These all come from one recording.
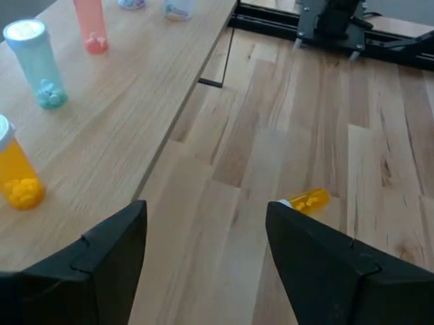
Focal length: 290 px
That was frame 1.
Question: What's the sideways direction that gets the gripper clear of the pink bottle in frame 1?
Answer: right

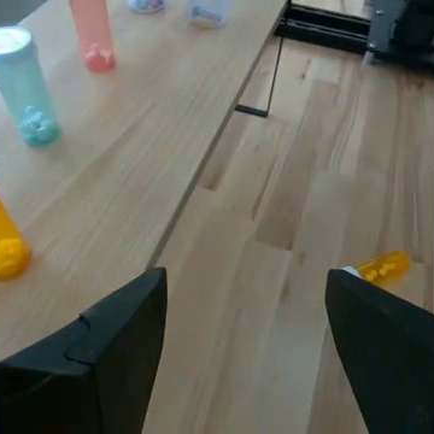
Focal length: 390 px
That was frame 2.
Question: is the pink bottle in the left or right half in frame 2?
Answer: left

